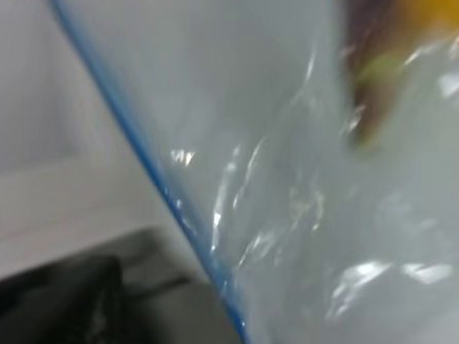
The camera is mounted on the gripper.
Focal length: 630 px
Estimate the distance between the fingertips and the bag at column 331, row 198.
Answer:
9.3 inches
